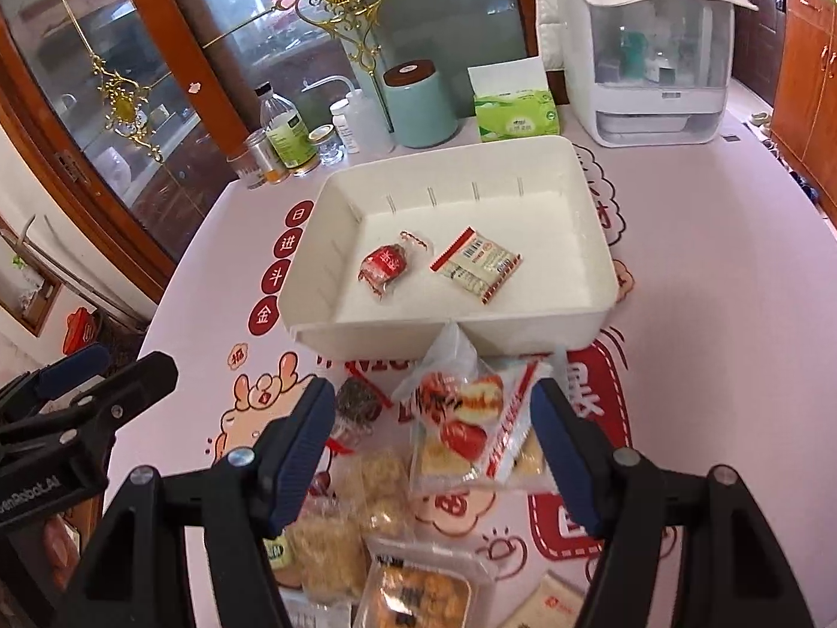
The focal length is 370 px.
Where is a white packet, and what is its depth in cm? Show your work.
Position in the image: (476, 264)
Edges: (460, 287), (491, 240)
Size in the image = √((491 − 460)² + (287 − 240)²) = 56 px
True size ≈ 6.5 cm
Depth = focal length × true size / size in the image = 370 × 6.5 / 56 = 42.9 cm
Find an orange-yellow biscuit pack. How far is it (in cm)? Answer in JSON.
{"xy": [417, 602], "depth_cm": 19.2}
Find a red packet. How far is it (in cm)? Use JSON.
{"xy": [385, 264], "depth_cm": 41.5}
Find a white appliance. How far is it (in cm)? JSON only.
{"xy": [649, 54], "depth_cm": 36.1}
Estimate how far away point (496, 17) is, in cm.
50.5
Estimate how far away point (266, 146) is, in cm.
61.4
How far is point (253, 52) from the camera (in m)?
0.538
